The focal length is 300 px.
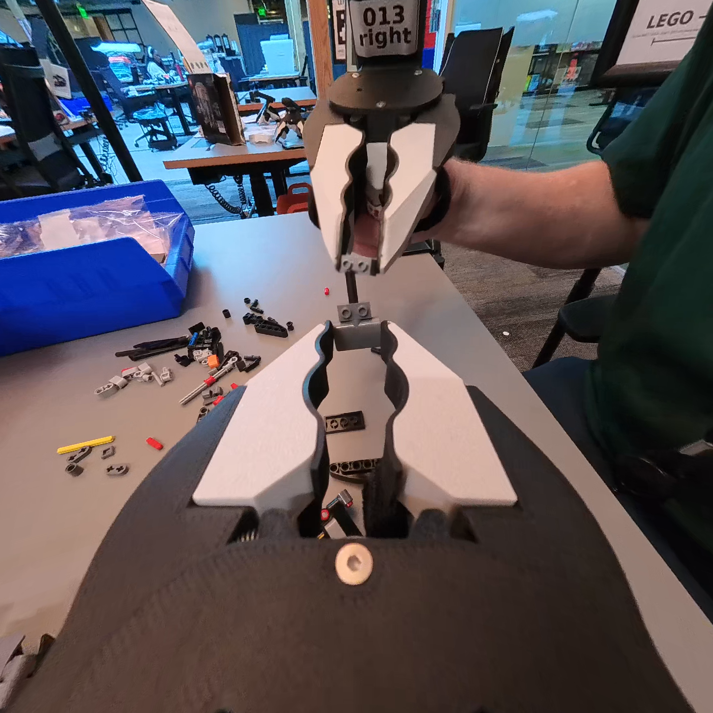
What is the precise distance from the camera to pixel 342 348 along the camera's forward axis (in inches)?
5.99

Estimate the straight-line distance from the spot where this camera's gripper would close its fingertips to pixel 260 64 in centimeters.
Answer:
672.7

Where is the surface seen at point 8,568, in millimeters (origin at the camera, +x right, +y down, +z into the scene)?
(-214, 131, 184)

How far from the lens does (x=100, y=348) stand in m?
0.328

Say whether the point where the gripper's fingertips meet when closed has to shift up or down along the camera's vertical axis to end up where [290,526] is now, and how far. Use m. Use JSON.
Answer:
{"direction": "down", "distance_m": 0.048}

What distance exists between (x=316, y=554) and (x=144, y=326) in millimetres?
393

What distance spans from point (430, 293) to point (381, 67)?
0.217 metres

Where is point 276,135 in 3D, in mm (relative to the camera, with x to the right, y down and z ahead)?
(-402, -1105, 1495)

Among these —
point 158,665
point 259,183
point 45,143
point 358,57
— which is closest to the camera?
point 158,665

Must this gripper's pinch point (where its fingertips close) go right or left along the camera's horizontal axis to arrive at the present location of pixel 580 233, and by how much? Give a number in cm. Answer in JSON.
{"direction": "right", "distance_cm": 22.0}

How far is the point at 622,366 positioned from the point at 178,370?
41.0 centimetres

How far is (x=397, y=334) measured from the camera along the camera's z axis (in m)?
0.120

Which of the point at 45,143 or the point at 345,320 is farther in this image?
the point at 45,143

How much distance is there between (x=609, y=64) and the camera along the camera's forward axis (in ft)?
1.402

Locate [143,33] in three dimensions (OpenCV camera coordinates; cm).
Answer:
(-330.0, -500.9, 463.5)

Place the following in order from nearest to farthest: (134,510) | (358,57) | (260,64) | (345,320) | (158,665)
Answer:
(158,665), (134,510), (345,320), (358,57), (260,64)

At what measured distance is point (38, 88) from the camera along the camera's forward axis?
158.7 cm

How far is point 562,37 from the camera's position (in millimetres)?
2980

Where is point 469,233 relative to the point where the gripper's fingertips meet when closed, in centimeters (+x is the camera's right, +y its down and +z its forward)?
(11.1, -10.5, 14.1)

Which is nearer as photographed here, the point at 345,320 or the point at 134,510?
the point at 134,510

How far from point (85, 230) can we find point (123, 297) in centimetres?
17.6

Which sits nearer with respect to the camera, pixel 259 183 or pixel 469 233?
pixel 469 233

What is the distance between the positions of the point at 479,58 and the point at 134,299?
252.0 cm

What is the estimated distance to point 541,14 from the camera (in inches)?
114.64

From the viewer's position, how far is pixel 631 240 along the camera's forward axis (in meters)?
0.299

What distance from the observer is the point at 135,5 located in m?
4.609

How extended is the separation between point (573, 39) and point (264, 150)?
12.366 ft
